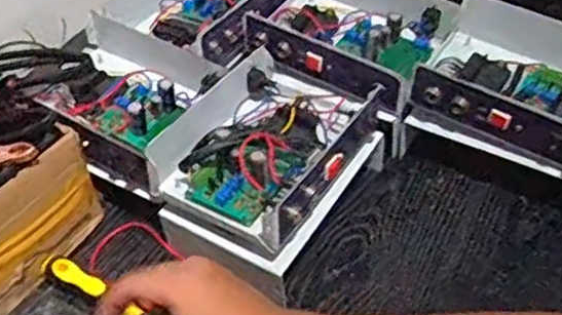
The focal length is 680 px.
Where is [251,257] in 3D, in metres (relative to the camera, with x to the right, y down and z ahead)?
(-0.027, 0.091, 0.621)

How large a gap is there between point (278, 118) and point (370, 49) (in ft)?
0.516

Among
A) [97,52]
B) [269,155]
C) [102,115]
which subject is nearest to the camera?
[269,155]

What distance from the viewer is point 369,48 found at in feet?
2.543

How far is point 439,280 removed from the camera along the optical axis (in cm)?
68.4

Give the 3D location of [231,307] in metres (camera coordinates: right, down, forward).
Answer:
(-0.036, 0.109, 0.494)

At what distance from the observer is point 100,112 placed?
707 mm

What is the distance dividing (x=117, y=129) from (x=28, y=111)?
92mm

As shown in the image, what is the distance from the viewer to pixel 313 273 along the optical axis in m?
0.677

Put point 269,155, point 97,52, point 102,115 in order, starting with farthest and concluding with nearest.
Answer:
point 97,52
point 102,115
point 269,155

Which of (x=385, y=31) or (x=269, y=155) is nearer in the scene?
(x=269, y=155)

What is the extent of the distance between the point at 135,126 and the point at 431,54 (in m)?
0.345

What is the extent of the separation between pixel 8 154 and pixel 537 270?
1.762 feet

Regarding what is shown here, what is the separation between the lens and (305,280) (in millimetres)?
669

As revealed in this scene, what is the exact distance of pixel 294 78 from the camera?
771mm

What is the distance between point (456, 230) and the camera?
72.6cm

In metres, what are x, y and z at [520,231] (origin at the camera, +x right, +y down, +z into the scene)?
(0.253, 0.078, 0.725)

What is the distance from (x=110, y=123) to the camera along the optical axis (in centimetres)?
70.6

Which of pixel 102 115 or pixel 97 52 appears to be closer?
pixel 102 115

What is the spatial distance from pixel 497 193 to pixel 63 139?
45.0cm

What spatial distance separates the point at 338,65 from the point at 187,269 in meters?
0.324

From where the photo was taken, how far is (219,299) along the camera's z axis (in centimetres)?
49.5

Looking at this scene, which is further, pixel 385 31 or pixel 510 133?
pixel 385 31
